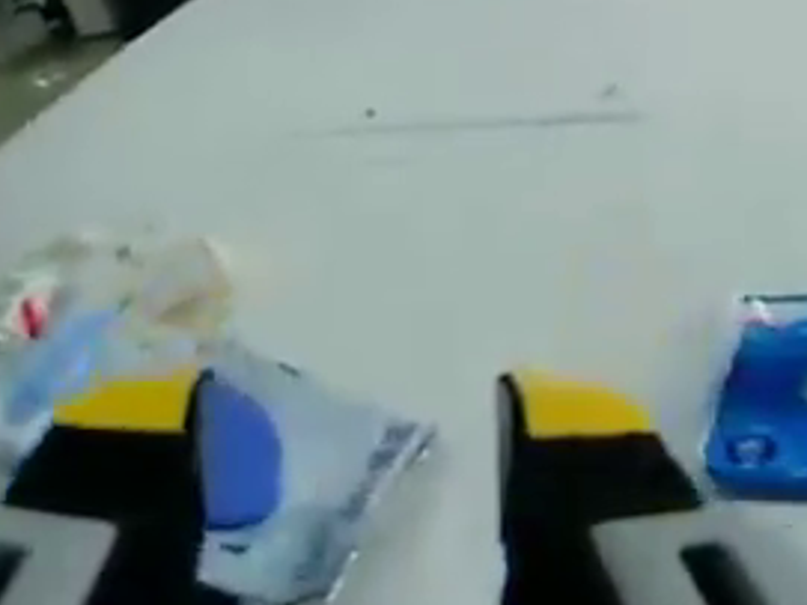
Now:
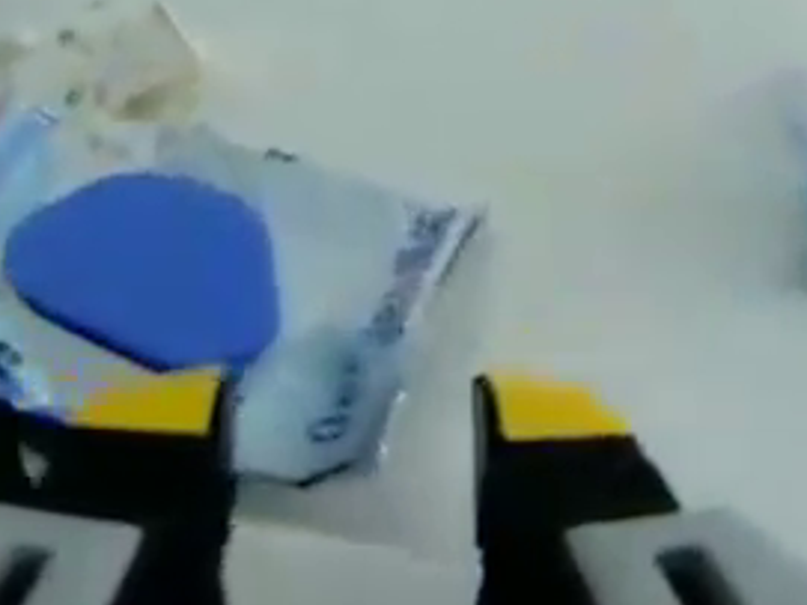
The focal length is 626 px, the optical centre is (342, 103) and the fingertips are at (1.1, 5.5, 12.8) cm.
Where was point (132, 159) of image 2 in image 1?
[173, 362]
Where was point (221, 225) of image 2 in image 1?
[240, 418]
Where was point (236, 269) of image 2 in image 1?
[249, 453]
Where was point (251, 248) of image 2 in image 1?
[262, 438]
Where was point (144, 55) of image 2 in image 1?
[185, 275]
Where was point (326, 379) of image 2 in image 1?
[307, 540]
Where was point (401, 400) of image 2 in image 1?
[354, 556]
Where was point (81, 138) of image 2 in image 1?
[132, 340]
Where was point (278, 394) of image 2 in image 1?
[273, 548]
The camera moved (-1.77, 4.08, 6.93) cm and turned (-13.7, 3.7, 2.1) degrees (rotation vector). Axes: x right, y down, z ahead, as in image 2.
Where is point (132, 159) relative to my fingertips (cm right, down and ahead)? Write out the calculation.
In image 1: (173, 362)
Lens distortion: too large to triangulate
Depth ≈ 24.4 cm
Right of the camera ≈ -8.5 cm
Down from the camera ≈ 2.3 cm
Offset = (right, down, depth) − fingertips = (-8.5, 2.3, 24.4) − (1.1, 5.5, 12.8) = (-9.6, -3.2, 11.6) cm
Is that point where the fingertips would close? no
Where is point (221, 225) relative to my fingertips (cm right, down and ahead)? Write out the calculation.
In image 1: (240, 418)
Lens distortion: too large to triangulate
Depth ≈ 20.9 cm
Right of the camera = (x − centre x) × depth ÷ focal length = (221 − 342) × 20.9 ÷ 626 = -4.0 cm
Down from the camera = (y − centre y) × depth ÷ focal length = (225 − 103) × 20.9 ÷ 626 = 4.1 cm
Offset = (right, down, depth) − fingertips = (-4.0, 4.1, 20.9) − (1.1, 5.5, 12.8) = (-5.1, -1.4, 8.1) cm
Is that point where the fingertips would close? no
